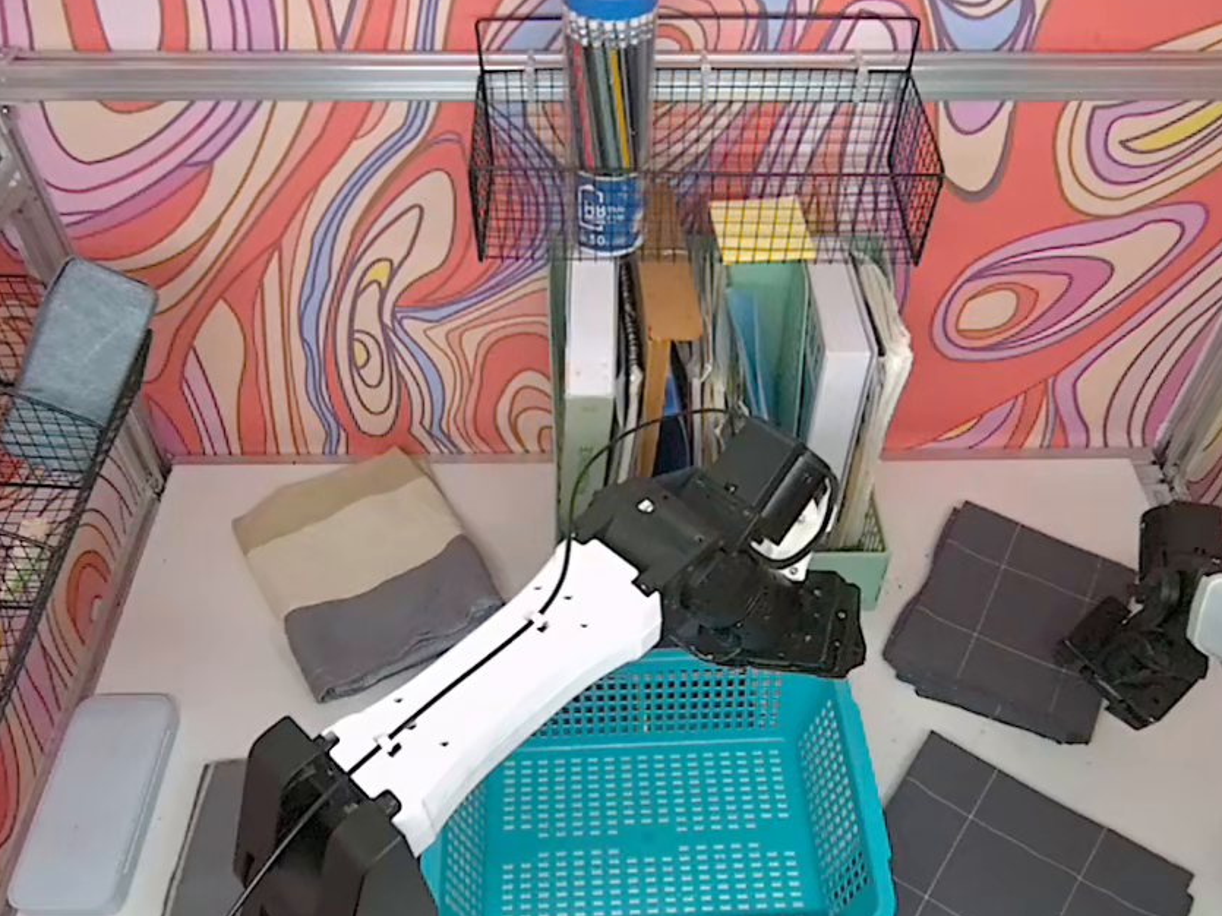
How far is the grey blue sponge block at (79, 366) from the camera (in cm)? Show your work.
Real size ≈ 15.4 cm
Edges: (50, 462), (108, 269)
Size in the image = √((108 − 50)² + (462 − 269)²) = 202 px
Focal length ≈ 1070 px
Distance from the camera = focal length × real size ÷ size in the image = 1070 × 15.4 ÷ 202 = 81.6 cm
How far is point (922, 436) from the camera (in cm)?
125.5
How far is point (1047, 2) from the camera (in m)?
0.89
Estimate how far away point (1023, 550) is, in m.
1.13
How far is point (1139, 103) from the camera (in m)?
0.96
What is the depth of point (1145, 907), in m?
0.88
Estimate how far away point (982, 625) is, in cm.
106.1
